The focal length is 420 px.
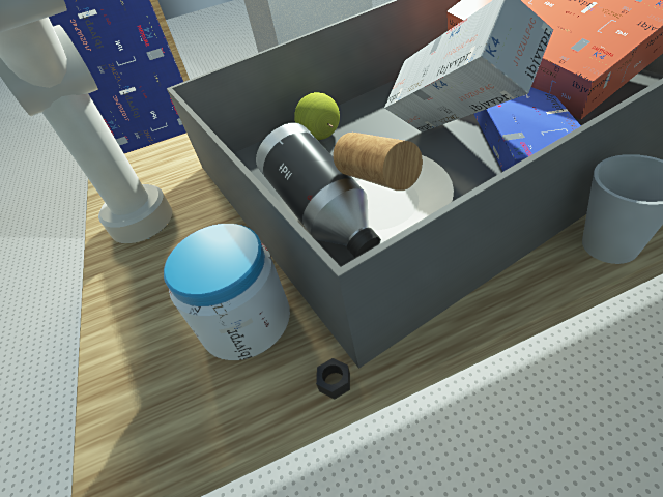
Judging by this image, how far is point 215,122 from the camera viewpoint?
22.83 inches

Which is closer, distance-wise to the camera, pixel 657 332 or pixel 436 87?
pixel 436 87

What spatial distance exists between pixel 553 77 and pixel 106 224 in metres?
0.563

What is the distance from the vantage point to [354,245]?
15.02 inches

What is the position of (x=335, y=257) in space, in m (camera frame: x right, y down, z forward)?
(0.004, 0.009, 0.441)

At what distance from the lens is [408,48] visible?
2.242ft

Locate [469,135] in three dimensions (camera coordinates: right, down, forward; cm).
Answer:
(18.3, -15.0, 55.7)

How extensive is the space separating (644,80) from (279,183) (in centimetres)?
54.2

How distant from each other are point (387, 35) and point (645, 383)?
1062mm

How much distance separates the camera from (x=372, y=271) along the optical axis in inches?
11.20

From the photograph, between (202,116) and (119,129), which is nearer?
(202,116)

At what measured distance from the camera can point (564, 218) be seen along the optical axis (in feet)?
1.338

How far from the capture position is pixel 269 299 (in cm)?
34.8

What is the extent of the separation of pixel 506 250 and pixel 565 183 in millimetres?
75

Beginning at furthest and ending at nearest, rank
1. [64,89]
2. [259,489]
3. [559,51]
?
[259,489] → [559,51] → [64,89]

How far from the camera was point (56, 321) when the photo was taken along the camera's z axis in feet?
5.044

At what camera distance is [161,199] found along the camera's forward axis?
51.5 centimetres
